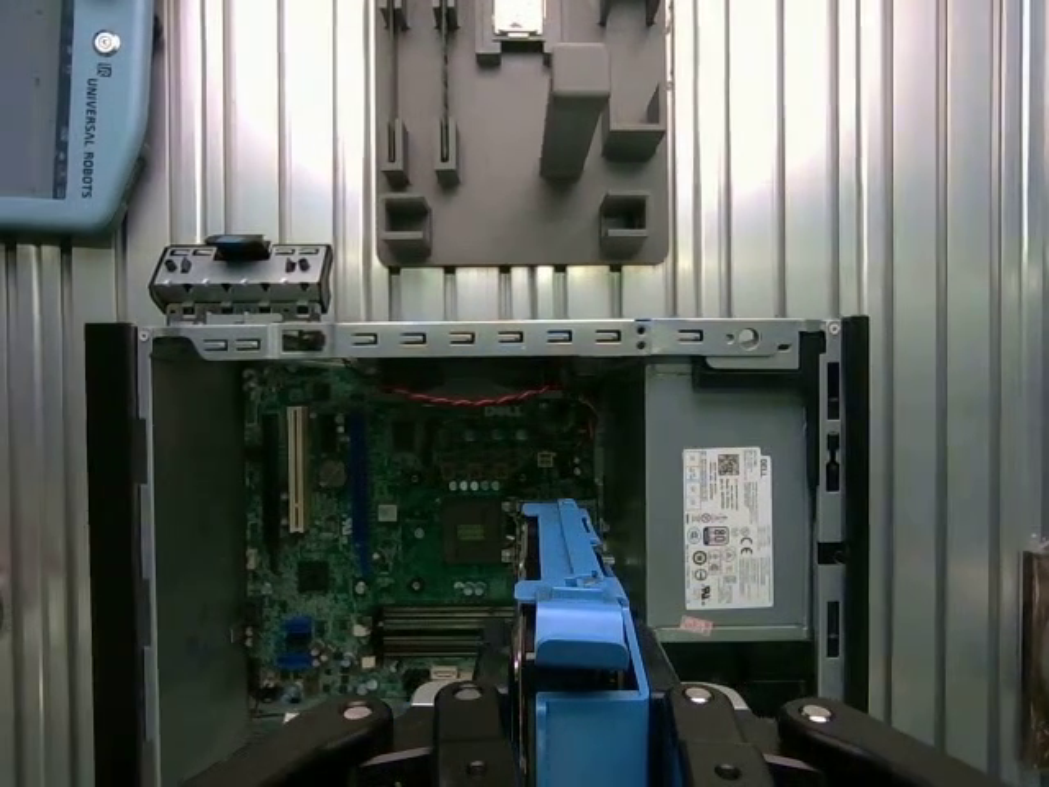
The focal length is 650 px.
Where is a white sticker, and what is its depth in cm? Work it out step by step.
Pixel: (731, 525)
Edge pixels: (726, 448), (729, 608)
Apparent size = √((729 - 726)² + (608 - 448)²) = 160 px
Actual size ≈ 7.7 cm
Depth = focal length × actual size / apparent size = 650 × 7.7 / 160 = 31.3 cm
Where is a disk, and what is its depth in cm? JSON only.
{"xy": [571, 632], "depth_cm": 12.0}
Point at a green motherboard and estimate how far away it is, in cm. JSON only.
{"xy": [426, 525], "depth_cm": 44.9}
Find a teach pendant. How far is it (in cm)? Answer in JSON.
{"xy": [66, 99], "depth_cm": 42.9}
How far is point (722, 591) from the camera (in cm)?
31.0
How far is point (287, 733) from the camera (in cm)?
9.6
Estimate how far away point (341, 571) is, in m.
0.449
